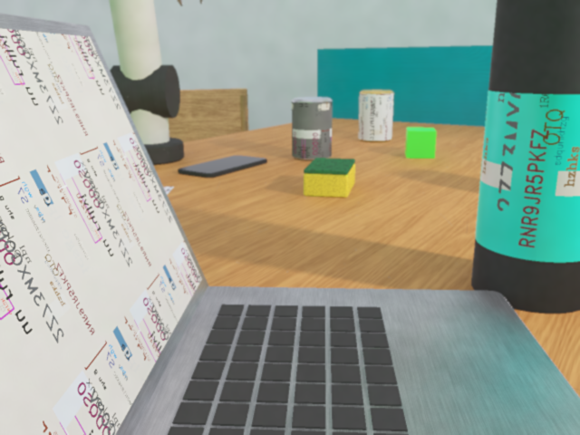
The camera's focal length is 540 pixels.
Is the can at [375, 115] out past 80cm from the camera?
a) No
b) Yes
b
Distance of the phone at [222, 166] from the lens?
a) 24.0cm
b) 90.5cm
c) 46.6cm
b
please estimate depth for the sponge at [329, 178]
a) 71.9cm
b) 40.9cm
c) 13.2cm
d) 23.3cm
a
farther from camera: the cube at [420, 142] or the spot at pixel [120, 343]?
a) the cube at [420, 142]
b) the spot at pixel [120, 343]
a
